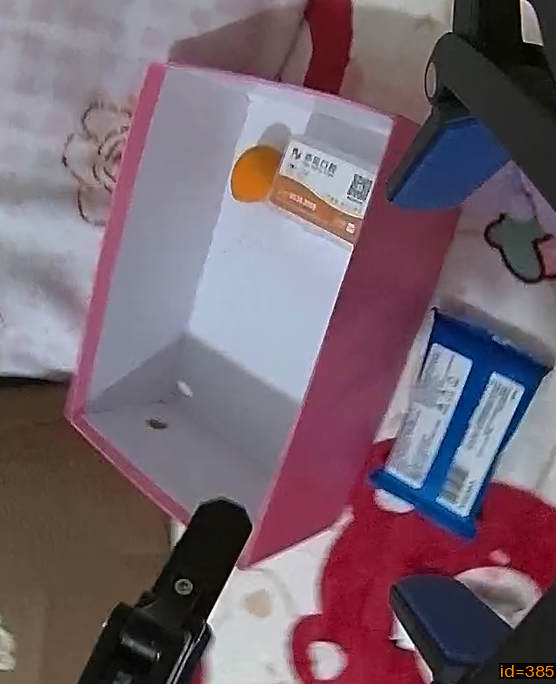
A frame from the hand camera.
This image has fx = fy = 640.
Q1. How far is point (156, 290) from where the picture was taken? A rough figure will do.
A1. 52 cm

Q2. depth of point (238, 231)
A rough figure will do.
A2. 52 cm

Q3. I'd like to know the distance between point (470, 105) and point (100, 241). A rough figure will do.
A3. 43 cm

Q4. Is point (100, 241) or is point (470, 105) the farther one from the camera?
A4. point (100, 241)

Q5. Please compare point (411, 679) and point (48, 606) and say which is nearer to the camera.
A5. point (411, 679)

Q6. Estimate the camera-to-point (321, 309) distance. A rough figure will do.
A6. 47 cm

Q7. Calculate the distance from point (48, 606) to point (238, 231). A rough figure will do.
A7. 37 cm

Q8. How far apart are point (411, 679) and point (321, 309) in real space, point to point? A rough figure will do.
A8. 28 cm

